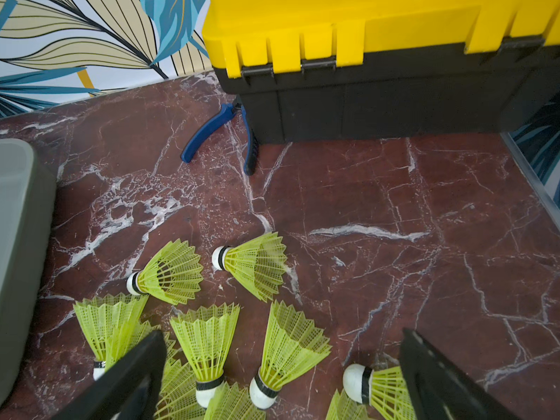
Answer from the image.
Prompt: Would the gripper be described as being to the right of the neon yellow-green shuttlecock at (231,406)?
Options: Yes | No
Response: Yes

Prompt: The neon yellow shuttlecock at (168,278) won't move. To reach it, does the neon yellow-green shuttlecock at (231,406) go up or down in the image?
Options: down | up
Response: up

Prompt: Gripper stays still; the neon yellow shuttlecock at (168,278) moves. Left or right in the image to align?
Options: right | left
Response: right

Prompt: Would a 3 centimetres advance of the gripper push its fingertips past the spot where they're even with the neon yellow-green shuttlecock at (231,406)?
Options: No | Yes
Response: No

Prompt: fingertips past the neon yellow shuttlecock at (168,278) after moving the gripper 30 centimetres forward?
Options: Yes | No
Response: Yes

